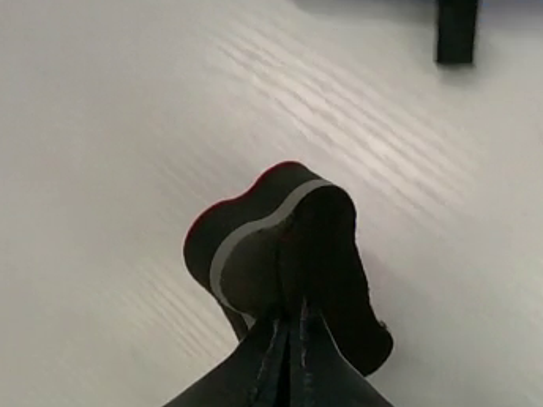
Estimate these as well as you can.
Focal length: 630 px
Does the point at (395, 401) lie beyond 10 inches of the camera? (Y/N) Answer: N
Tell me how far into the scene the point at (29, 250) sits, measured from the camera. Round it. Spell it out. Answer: ten inches
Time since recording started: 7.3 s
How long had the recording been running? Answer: The recording had been running for 7.3 seconds.
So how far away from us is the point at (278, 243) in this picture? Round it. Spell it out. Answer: six inches
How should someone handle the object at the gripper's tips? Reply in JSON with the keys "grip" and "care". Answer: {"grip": "hold it gently by its sides", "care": "avoid squeezing hard until it is clear what it is made of"}
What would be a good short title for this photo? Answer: Gripper Meets a Curvy Dark Object
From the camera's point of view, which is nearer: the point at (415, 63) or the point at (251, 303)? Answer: the point at (251, 303)
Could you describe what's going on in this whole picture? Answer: A dark gripper reaches in from the bottom edge toward a dark, curvy object with a grey band and a thin red edge. The object is on a pale surface with faint streaks of light across it. Another black shape pokes in at the top right.
